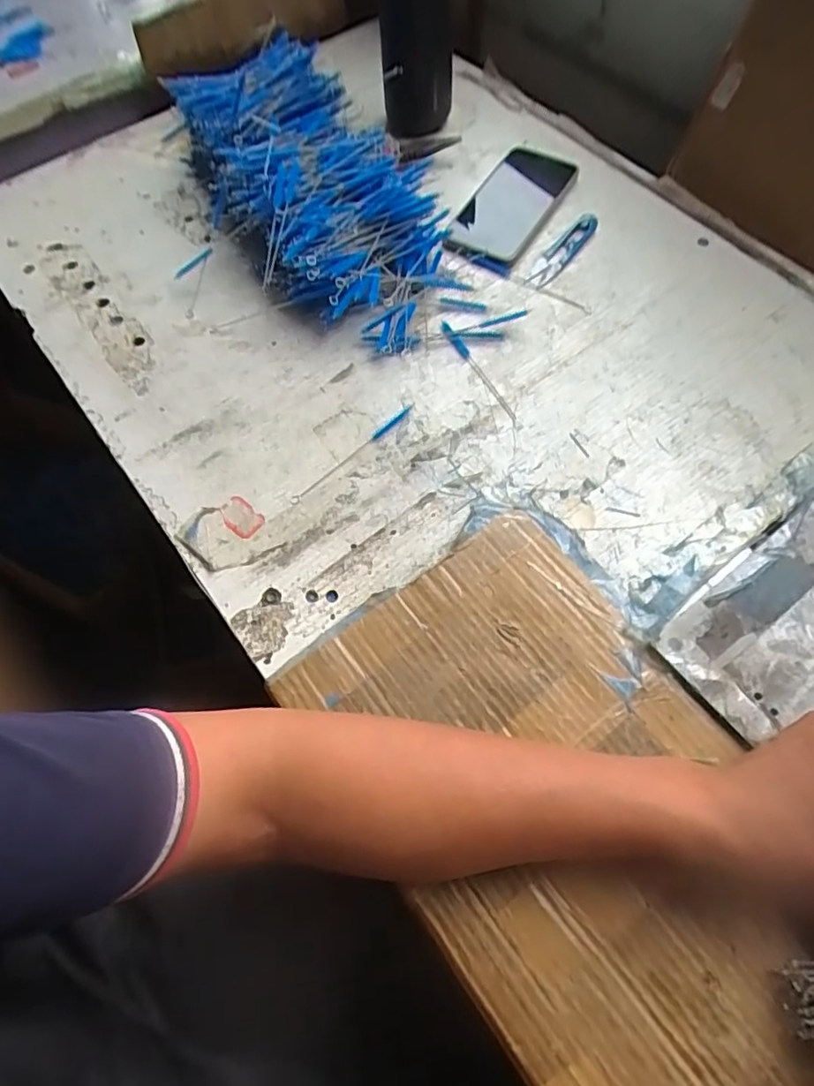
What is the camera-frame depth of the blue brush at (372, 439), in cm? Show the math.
Edges: (300, 498), (412, 406)
True span parallel to the image plane ≈ 11.5 cm
Apparent span = √((412 − 300)² + (498 − 406)²) = 145 px
Focal length ≈ 580 px
Depth = focal length × true span / apparent span = 580 × 11.5 / 145 = 46.0 cm
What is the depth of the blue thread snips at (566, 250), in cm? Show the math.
Edges: (594, 215), (531, 283)
True span parallel to the image plane ≈ 8.8 cm
Apparent span = √((594 − 531)² + (283 − 215)²) = 93 px
Depth = focal length × true span / apparent span = 580 × 8.8 / 93 = 54.9 cm
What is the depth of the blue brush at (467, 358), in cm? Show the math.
Edges: (440, 325), (515, 418)
True span parallel to the image plane ≈ 10.2 cm
Apparent span = √((515 − 440)² + (418 − 325)²) = 119 px
Depth = focal length × true span / apparent span = 580 × 10.2 / 119 = 49.7 cm
